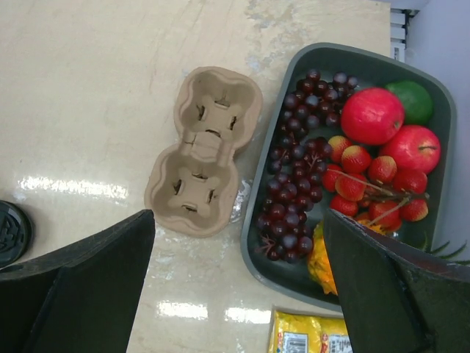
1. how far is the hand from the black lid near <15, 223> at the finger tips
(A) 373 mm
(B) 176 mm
(A) 373 mm
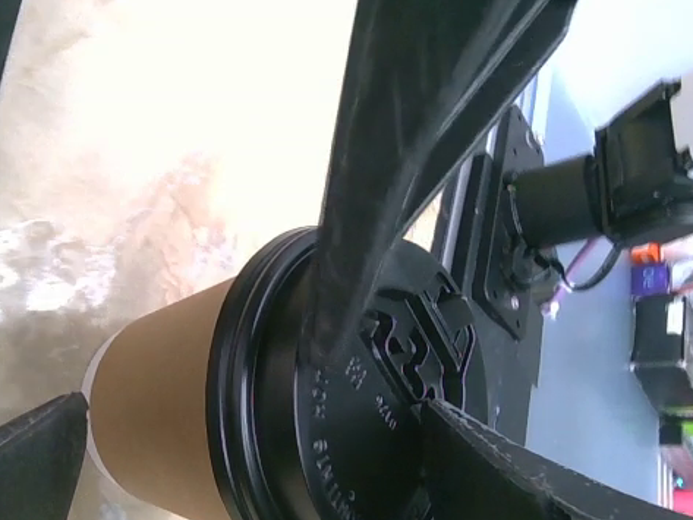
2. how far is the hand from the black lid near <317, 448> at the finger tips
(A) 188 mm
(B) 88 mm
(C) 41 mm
(C) 41 mm
